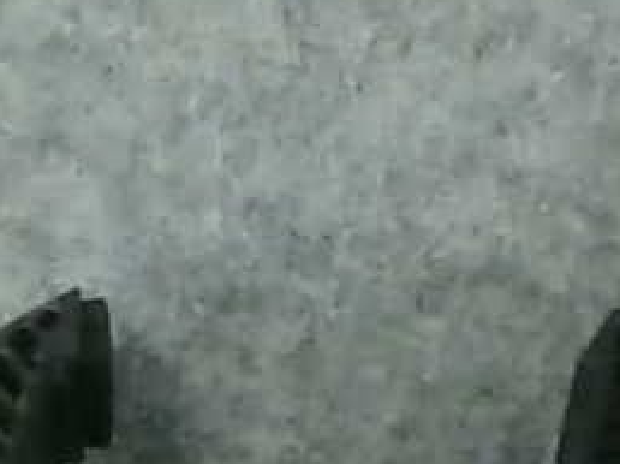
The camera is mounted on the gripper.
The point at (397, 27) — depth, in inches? 5.1 in.
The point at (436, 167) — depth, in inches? 5.1 in.
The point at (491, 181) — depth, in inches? 5.1 in.
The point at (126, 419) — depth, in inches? 5.0 in.
